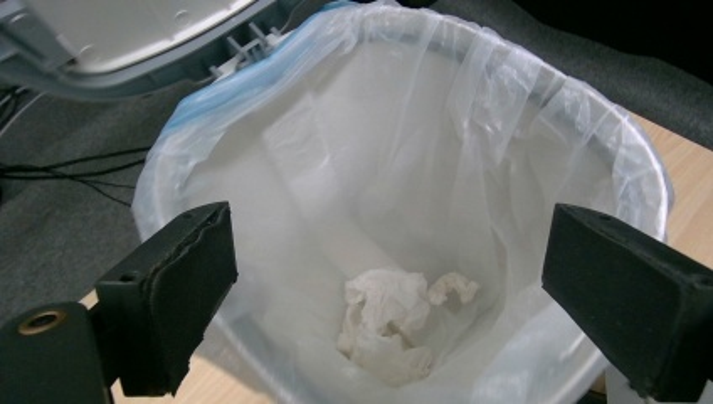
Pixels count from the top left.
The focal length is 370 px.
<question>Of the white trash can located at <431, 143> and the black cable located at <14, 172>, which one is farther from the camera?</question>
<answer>black cable</answer>
